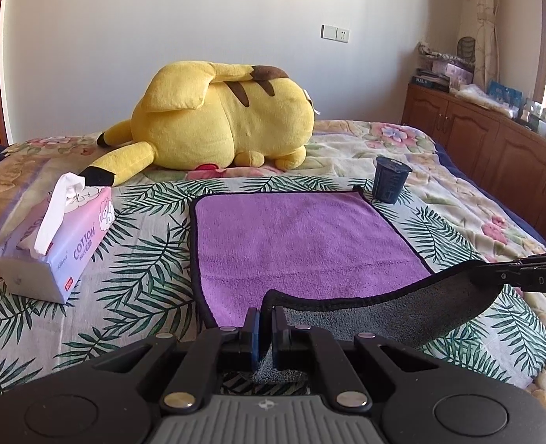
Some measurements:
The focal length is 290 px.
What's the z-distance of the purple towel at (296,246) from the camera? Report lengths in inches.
13.3 inches, roughly.
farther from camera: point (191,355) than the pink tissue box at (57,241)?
No.
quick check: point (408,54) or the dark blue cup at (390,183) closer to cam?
The dark blue cup at (390,183) is the nearer one.
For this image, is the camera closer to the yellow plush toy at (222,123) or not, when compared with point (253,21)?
Yes.
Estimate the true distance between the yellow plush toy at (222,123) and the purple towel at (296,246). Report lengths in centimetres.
Straight line: 31.7 centimetres.
